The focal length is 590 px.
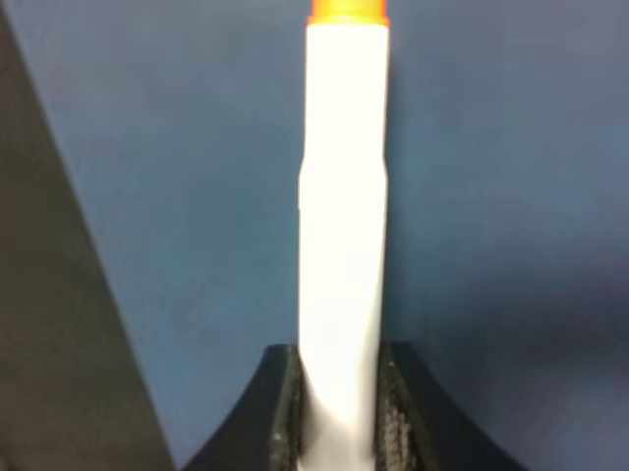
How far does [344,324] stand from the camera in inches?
4.00

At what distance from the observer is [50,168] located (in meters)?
0.159

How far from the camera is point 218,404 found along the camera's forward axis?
16.3cm

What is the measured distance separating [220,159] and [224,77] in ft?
0.062

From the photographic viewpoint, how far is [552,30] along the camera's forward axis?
0.402ft

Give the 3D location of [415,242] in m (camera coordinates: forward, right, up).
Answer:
(0.141, 0.025, -0.001)

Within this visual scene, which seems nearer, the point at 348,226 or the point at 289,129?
the point at 348,226

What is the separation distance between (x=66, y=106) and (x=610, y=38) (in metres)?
0.120

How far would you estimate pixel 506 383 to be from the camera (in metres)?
0.153

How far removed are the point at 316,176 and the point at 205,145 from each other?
4.9cm

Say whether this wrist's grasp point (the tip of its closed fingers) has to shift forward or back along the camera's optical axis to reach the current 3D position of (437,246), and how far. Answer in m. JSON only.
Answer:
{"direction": "forward", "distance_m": 0.021}

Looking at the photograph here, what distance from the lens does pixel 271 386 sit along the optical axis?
0.306ft

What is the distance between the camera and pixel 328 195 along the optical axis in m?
0.098

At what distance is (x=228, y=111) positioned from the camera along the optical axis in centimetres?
13.6

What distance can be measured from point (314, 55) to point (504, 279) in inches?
3.00

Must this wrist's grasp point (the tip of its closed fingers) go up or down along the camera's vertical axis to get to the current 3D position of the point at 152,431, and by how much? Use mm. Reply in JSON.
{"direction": "down", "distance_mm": 29}

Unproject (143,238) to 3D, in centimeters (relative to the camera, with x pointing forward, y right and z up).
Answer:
(14.8, -4.2, 0.0)

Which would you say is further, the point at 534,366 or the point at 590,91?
the point at 534,366

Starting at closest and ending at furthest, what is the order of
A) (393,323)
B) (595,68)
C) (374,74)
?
(374,74) → (595,68) → (393,323)

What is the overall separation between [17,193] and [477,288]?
0.124m

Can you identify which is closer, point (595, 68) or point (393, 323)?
point (595, 68)

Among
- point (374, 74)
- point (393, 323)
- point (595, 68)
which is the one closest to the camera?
point (374, 74)

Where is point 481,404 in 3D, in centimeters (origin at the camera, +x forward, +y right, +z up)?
(15.5, 4.4, -4.3)

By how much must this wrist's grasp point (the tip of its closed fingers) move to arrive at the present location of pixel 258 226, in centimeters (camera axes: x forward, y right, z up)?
(2.4, -1.8, 3.4)

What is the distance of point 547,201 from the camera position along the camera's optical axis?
0.135m

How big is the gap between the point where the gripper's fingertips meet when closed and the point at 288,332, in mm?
36
